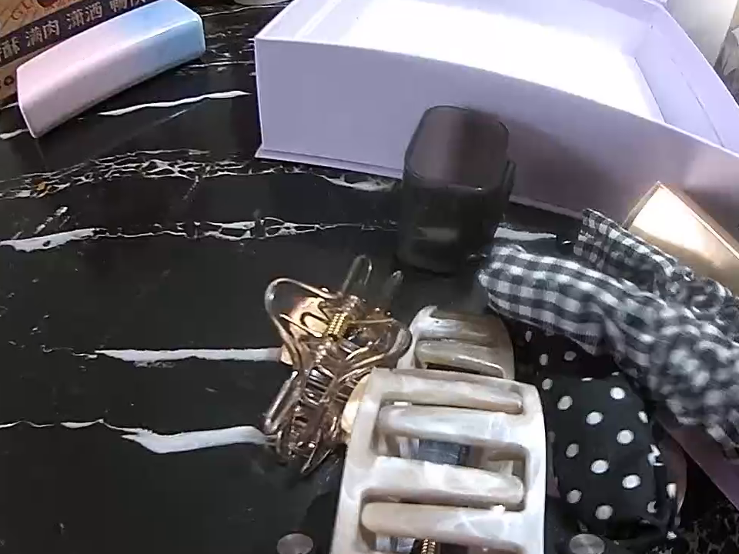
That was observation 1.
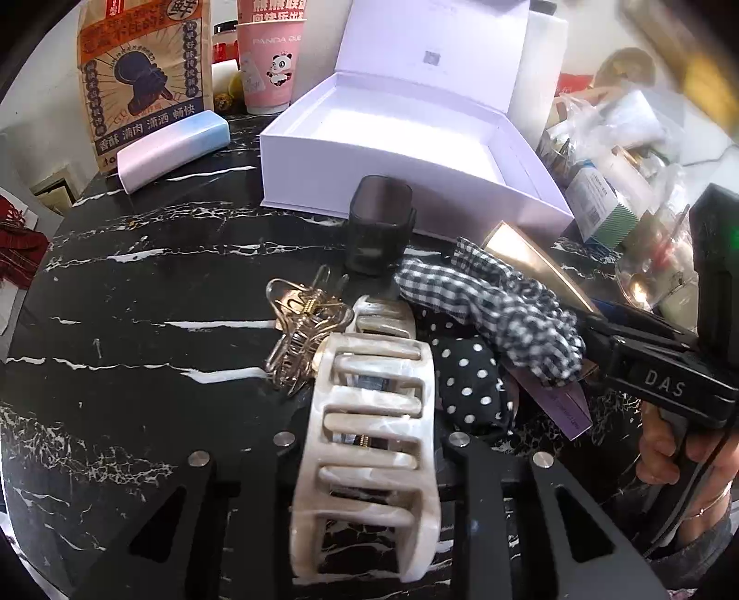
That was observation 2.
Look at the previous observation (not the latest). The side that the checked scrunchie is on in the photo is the right.
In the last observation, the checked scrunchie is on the right.
